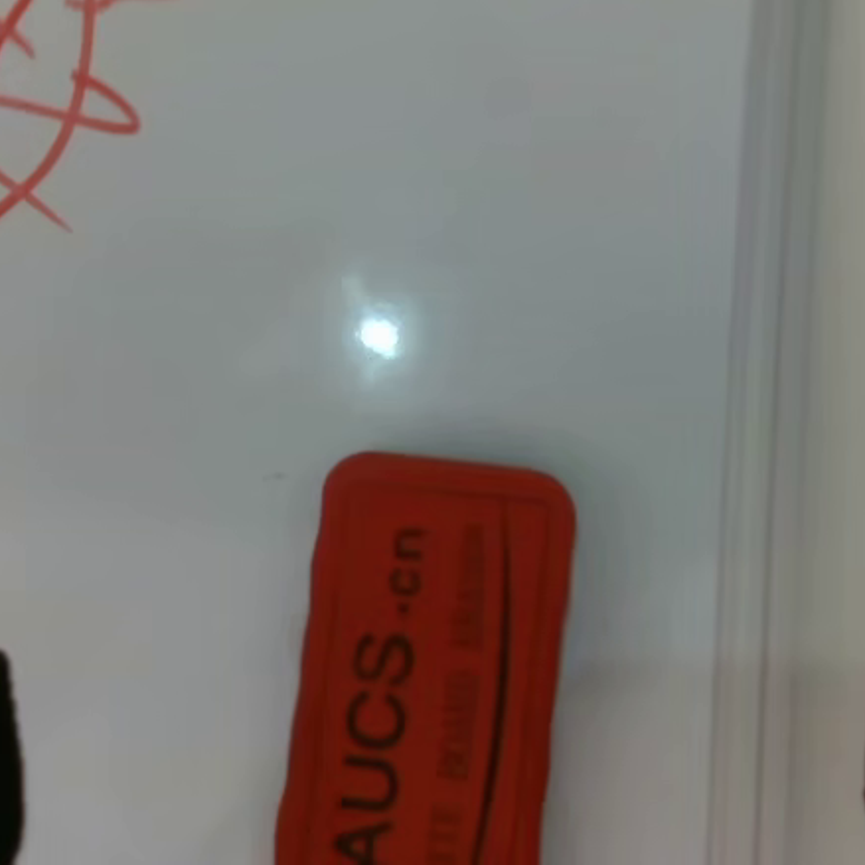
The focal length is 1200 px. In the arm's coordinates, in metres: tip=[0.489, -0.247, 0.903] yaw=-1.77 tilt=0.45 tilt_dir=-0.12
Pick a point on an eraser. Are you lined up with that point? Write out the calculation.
Eraser: pixel (437, 678)
Going straight down, the gripper lands at: (423, 566)
Gap right in the image ≈ 0.003 m
Gap up in the image ≈ -0.024 m
Image right, in the arm's axes = (cos(yaw), sin(yaw)) = (cos(-1.77), sin(-1.77)) = (-0.198, -0.980)
Image up, in the arm's axes = (-sin(yaw), cos(yaw)) = (0.980, -0.198)
Move = gap right × image right + gap up × image up = 0.003 × (-0.198, -0.980) + (-0.024) × (0.980, -0.198) = (-0.024, 0.002) m
Target = tip + move = (0.489, -0.247) + (-0.024, 0.002) = (0.465, -0.245) m
Length of the move = √((-0.024)² + 0.002²) = 0.024 m
Lined up (within 0.02 m)? 0.024 ≥ 0.02, so no
